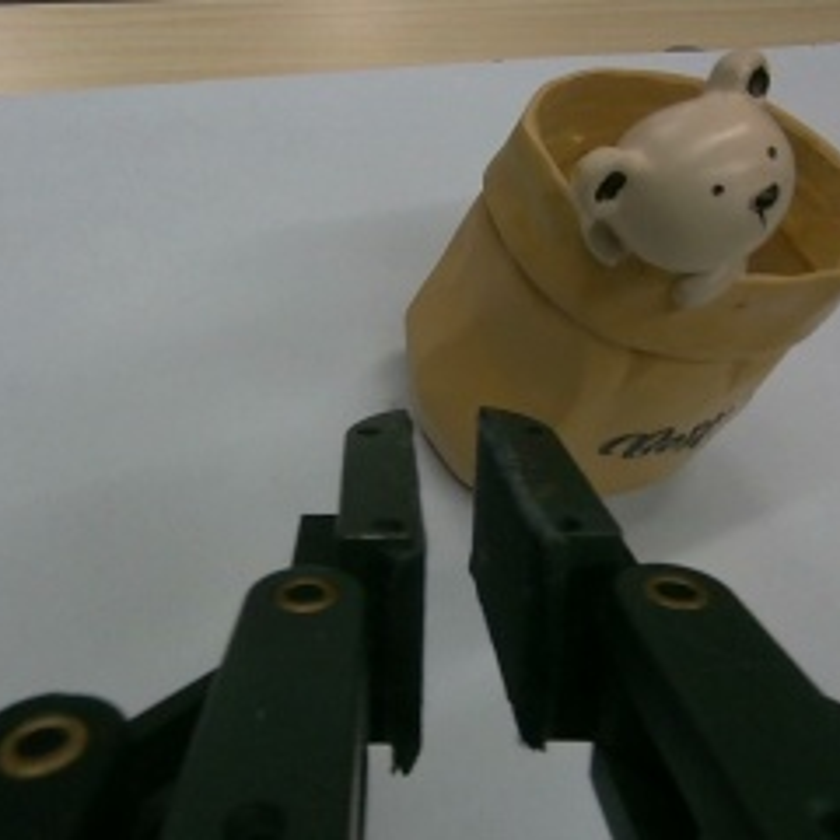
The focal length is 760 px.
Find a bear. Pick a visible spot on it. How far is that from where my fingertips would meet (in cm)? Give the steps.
Where the fingertips would meet: at (450, 464), depth: about 11.2 cm
Bear: at (691, 173), depth: about 11.0 cm
Forward = object depth - fingertip depth = 11.0 - 11.2 = -0.2 cm
Right of the fingertips: about 3.5 cm
Down from the fingertips: about -4.2 cm
Distance = sqrt(forward^2 + right^2 + down^2) = sqrt((-0.2)^2 + 3.5^2 + (-4.2)^2) = 5.5 cm
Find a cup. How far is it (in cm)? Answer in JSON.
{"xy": [638, 292], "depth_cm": 13.1}
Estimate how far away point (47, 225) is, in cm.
21.3
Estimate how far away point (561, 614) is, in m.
0.075
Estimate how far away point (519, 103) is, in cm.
30.6
